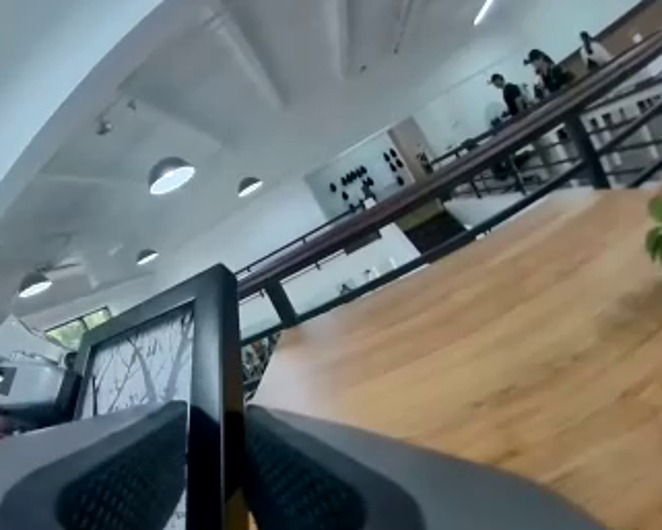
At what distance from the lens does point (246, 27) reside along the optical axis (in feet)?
10.357

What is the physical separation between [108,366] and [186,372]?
49 mm

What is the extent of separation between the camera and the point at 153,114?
3312 mm

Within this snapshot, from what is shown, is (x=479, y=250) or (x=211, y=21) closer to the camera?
(x=479, y=250)

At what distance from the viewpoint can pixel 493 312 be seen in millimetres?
551

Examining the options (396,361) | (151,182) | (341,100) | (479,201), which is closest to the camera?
(396,361)

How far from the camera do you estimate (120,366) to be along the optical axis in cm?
11.7

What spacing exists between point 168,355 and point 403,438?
346 mm

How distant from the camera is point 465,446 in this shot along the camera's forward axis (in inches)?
12.53

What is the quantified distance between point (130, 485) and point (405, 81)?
22.027ft

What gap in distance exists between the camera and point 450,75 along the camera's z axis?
18.452ft

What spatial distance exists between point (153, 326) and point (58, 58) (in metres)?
1.749

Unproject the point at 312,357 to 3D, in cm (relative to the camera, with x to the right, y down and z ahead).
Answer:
(-3.6, 21.5, 72.3)

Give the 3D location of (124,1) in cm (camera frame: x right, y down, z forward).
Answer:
(-78.5, -118.3, 89.0)

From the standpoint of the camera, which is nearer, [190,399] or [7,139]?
[190,399]

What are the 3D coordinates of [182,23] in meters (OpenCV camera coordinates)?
(-0.576, -1.103, 1.068)

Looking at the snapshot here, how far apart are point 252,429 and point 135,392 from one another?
5.9 centimetres

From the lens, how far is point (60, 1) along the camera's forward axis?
2.828 ft

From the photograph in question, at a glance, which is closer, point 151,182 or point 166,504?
point 166,504

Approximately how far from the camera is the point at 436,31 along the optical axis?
17.113ft

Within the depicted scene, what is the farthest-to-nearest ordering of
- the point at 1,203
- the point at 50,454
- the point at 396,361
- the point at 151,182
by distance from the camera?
the point at 151,182
the point at 1,203
the point at 396,361
the point at 50,454

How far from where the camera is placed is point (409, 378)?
48.8cm

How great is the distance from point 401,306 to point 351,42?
5.364 meters
